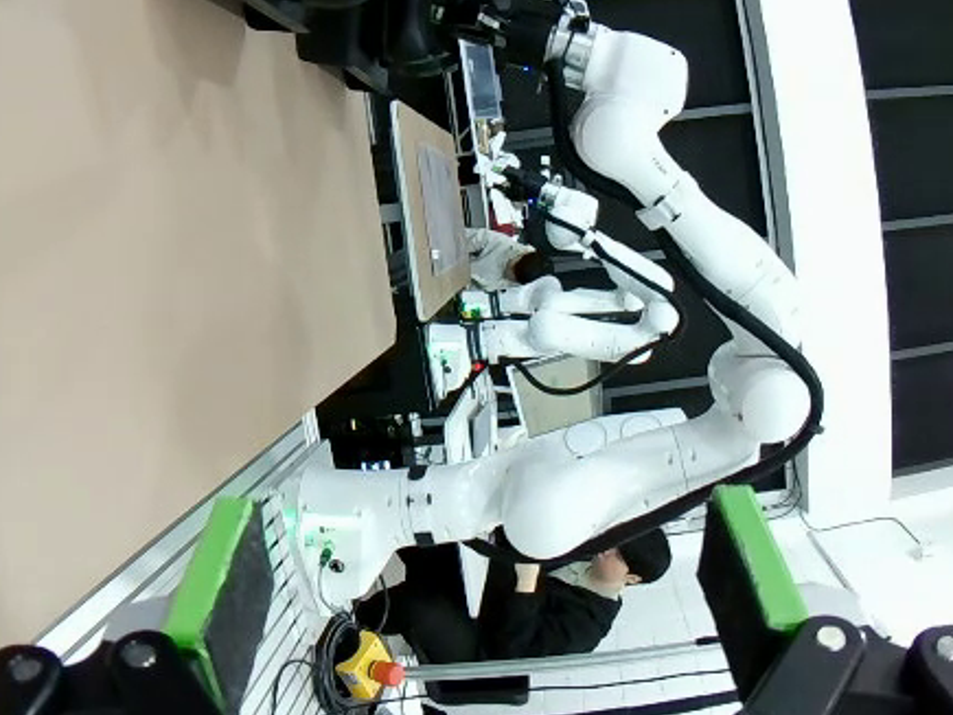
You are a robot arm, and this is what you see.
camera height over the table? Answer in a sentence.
The camera is at 27.6 cm.
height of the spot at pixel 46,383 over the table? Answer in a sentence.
Its height is 0.0 cm.
